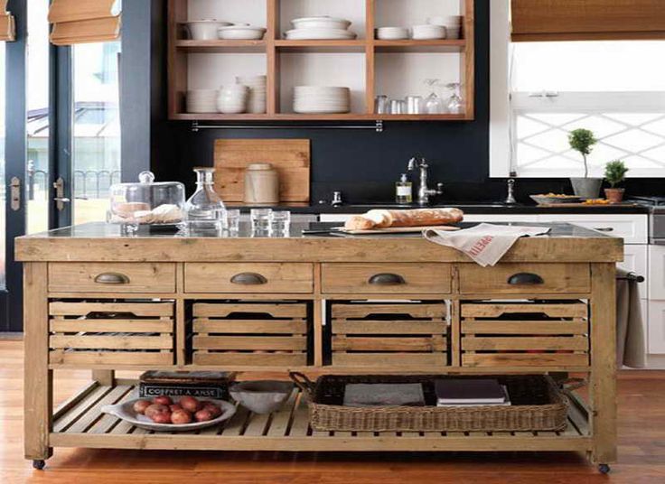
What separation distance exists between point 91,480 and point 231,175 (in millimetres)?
3222

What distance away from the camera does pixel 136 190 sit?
3.95m

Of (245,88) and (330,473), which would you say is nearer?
(330,473)

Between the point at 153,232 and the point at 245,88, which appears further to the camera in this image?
the point at 245,88

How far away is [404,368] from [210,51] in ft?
11.3

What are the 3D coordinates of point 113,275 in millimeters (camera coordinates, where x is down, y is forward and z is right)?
(124, 3635, -801)

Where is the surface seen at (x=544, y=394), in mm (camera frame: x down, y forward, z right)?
(609, 3979, 847)

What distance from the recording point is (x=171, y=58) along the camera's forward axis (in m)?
6.17

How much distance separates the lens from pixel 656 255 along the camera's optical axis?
18.5 ft

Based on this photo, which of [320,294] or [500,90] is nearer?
[320,294]

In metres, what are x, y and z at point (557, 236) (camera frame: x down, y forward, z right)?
(-0.02, 3.63, 0.82)

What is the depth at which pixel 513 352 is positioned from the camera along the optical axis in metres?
3.66

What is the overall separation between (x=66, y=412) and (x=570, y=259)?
2056 mm

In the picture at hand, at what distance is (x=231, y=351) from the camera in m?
3.67

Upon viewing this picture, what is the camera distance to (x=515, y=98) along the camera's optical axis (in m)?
6.46

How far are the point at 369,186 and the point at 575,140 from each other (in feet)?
4.39

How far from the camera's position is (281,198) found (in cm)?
649

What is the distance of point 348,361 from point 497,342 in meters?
0.55

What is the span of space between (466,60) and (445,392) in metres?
2.82

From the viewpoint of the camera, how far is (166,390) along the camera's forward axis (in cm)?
405

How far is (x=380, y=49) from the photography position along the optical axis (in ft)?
20.5
